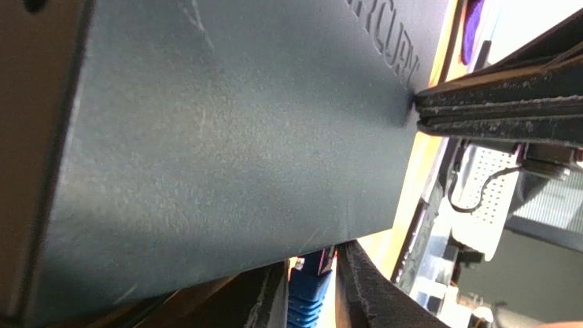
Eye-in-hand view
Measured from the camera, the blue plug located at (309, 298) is 15.2 cm away.
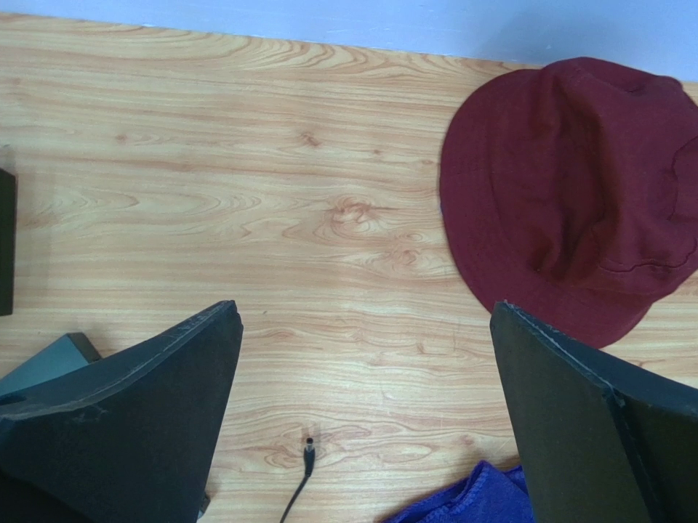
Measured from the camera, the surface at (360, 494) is 36.4 cm away.
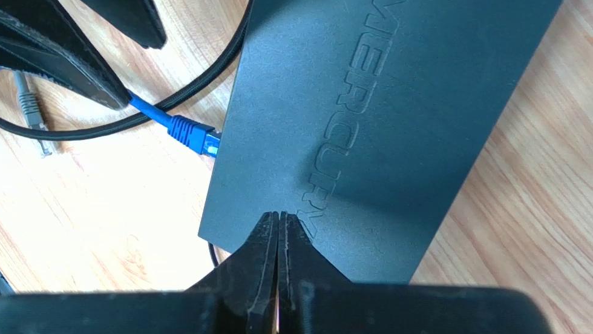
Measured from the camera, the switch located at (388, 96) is 14.4 cm away.
